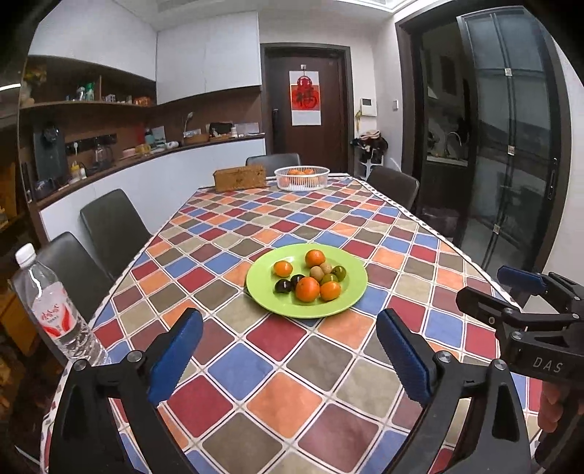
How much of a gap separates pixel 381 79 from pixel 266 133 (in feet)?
4.58

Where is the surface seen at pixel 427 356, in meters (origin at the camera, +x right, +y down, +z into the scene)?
(0.054, 0.043, 0.069)

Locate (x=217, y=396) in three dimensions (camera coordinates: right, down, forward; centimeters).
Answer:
(-8.9, 18.3, 22.2)

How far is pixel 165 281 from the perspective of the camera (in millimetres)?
435

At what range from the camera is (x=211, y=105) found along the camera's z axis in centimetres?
184.6

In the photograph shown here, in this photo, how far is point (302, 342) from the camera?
0.975 ft

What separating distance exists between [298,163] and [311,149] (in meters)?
1.16

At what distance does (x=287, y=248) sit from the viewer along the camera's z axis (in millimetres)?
491

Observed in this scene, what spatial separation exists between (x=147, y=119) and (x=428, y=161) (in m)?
2.94

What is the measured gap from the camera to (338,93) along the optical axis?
2.08 metres

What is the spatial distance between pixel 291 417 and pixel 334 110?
270.0 centimetres

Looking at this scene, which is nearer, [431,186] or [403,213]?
[403,213]

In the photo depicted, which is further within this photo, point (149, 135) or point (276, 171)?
point (149, 135)

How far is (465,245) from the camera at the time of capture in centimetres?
127.2

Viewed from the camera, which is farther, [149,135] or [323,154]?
[323,154]

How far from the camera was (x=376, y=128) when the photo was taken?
212.4cm

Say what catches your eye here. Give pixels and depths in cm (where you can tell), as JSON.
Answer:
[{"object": "woven box", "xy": [239, 178], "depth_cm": 102.4}, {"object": "white basket", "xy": [302, 179], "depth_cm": 92.1}, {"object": "water bottle", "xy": [54, 310]}, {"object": "green plate", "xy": [350, 291], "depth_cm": 36.6}, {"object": "table", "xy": [255, 382], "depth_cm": 24.2}]

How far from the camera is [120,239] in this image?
2.895ft
